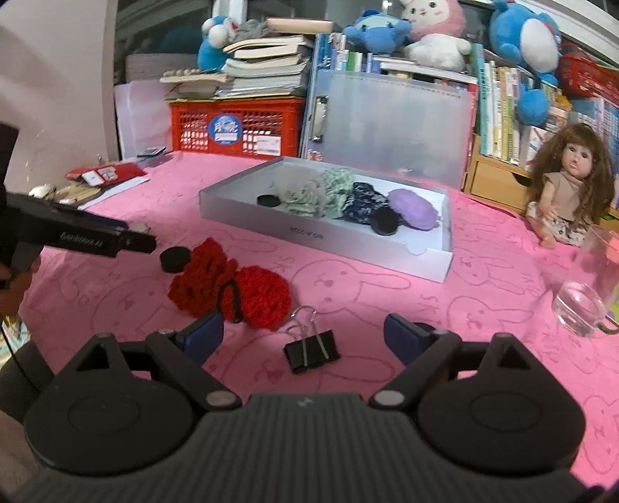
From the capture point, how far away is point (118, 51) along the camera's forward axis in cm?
47.8

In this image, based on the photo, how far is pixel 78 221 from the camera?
0.165 meters

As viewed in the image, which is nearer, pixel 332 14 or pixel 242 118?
pixel 242 118

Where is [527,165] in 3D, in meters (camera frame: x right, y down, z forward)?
(0.453, -0.164, 0.444)

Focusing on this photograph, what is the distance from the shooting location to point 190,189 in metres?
0.447

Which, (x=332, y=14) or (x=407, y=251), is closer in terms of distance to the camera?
(x=407, y=251)

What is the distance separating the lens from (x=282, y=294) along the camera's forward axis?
0.648 feet

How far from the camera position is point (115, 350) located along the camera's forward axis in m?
0.068

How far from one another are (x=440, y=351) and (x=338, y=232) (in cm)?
21.3

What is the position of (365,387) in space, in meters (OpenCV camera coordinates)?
(0.038, 0.090, 0.165)

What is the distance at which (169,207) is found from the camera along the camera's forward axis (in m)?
0.382

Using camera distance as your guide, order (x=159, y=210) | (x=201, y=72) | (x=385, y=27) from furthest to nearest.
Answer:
(x=201, y=72) → (x=385, y=27) → (x=159, y=210)

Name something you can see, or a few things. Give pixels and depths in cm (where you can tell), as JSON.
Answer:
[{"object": "white box", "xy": [321, 234], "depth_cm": 29.2}, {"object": "purple pompom", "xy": [412, 209], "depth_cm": 33.9}, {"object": "doll", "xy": [567, 194]}, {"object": "black binder clip", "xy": [311, 348], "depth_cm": 18.4}, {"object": "glass cup", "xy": [590, 294]}]

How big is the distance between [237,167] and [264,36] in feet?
1.047

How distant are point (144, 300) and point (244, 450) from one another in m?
0.217

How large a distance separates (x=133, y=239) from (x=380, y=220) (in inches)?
10.44

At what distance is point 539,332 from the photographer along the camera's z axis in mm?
198

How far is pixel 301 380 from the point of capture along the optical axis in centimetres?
16.9
